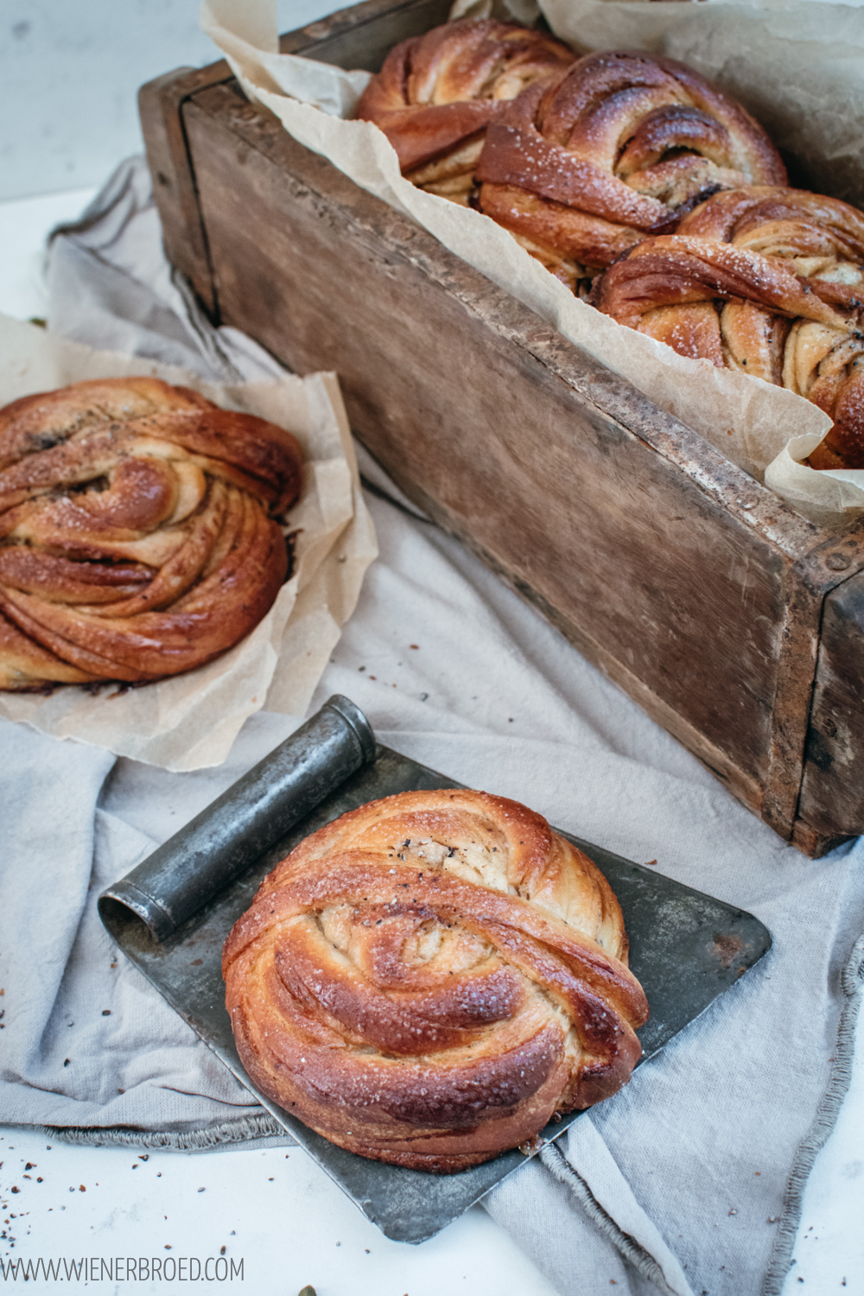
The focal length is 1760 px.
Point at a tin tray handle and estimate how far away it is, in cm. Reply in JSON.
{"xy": [244, 821], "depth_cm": 50.7}
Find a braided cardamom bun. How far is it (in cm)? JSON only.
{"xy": [433, 980], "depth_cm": 43.7}
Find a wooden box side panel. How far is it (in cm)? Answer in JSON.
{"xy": [506, 453], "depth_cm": 54.6}
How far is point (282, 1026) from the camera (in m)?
0.445
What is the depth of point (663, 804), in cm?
52.4
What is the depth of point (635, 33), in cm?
59.1
